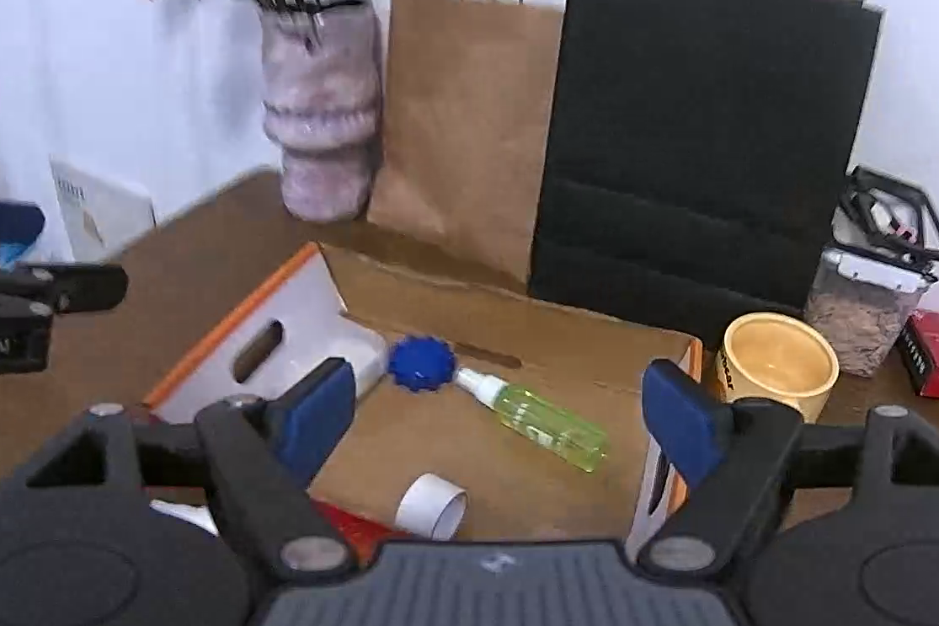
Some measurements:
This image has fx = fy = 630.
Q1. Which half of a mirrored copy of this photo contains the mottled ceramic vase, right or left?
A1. right

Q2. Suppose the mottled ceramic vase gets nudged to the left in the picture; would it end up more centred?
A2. no

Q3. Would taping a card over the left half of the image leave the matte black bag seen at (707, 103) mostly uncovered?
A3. yes

